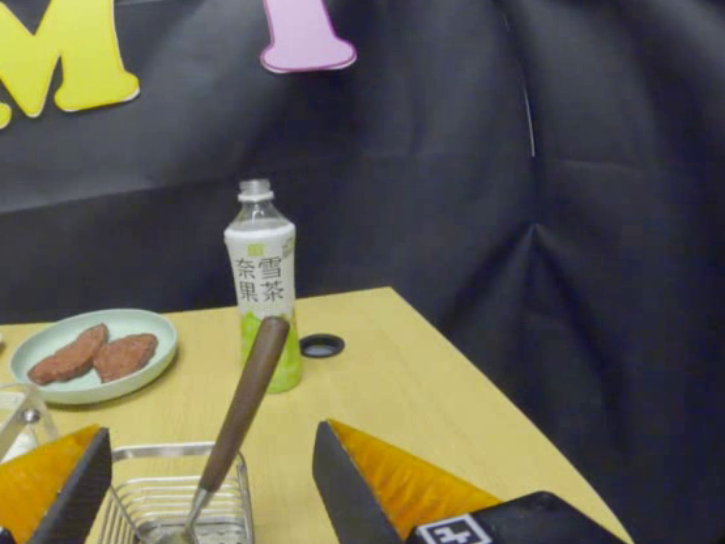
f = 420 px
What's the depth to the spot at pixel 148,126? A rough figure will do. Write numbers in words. fifty-four centimetres
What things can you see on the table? A bottle, a plate of brown meat-like pieces, a wire basket, a wooden-handled utensil, a clear container and a round black piece
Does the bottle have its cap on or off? The bottle's cap is off, leaving its neck open.
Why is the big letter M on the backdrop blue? The letter M isn't blue; it is yellow.
